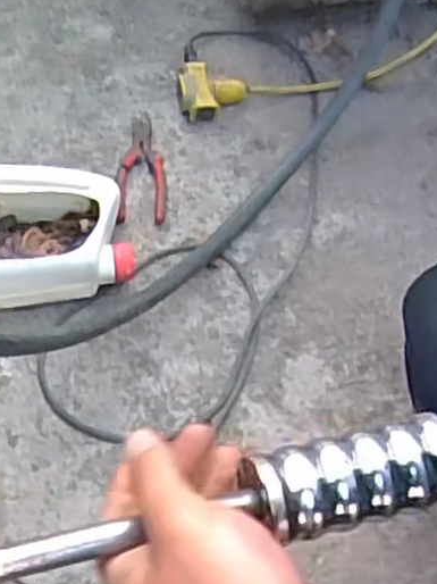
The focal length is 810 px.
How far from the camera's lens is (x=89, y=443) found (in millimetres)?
847

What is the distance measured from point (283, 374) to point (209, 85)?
40.0 centimetres

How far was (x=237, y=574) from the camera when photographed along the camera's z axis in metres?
0.32

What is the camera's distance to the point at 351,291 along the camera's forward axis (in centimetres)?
97.7

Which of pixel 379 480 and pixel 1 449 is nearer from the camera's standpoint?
pixel 379 480

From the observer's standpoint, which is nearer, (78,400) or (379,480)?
(379,480)

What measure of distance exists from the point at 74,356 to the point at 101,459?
0.11 metres

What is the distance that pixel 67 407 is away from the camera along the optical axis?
2.831 ft

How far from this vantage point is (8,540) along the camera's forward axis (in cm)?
79.7

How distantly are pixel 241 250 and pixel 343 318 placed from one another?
0.14 m

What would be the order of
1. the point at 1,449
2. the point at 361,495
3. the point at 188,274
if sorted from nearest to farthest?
1. the point at 361,495
2. the point at 1,449
3. the point at 188,274

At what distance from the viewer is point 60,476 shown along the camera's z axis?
0.83m

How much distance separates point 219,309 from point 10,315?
0.770 ft

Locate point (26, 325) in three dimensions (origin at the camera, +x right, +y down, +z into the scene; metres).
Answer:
(-0.215, 0.037, 0.908)

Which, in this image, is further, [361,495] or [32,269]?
[32,269]

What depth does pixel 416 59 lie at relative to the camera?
1174 millimetres

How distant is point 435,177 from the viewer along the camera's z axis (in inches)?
42.37

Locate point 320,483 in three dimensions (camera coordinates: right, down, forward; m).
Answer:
(0.046, 0.086, 0.397)

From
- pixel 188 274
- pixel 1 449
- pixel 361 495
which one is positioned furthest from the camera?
pixel 188 274

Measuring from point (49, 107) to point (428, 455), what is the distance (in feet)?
2.63

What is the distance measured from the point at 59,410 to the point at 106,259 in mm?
165

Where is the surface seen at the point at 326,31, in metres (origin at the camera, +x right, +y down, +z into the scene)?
(0.160, -0.384, 1.176)

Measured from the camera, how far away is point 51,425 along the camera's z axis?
33.44 inches
